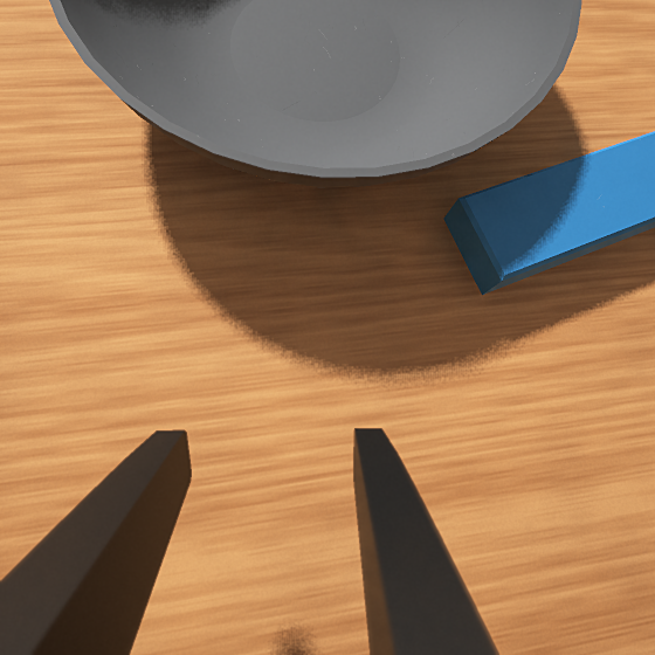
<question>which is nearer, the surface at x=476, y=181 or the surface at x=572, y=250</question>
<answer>the surface at x=572, y=250</answer>
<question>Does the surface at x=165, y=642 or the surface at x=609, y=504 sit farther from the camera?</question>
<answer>the surface at x=609, y=504</answer>
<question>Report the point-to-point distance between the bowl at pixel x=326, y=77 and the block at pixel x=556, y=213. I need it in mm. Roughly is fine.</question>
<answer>110mm</answer>
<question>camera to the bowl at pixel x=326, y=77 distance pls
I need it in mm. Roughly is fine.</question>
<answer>185mm</answer>
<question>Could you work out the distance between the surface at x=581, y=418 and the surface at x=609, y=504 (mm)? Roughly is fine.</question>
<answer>31mm</answer>
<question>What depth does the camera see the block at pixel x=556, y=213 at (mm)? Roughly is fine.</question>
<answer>162mm</answer>
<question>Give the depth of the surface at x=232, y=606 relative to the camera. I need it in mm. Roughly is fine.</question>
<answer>136mm</answer>
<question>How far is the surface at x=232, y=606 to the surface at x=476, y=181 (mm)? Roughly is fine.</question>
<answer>184mm</answer>
